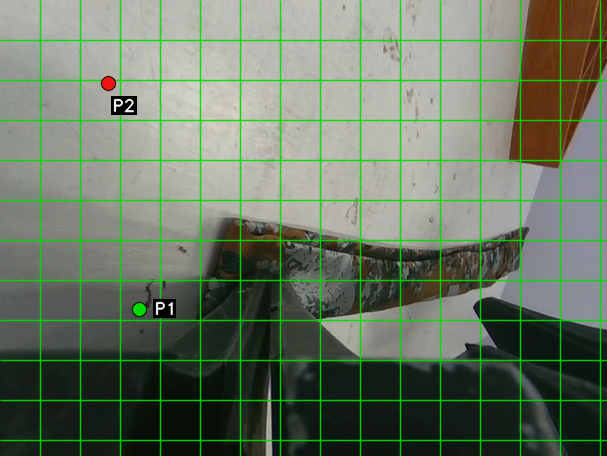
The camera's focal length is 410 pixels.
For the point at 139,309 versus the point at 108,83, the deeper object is the point at 139,309.
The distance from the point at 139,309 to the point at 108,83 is 6.2 cm.
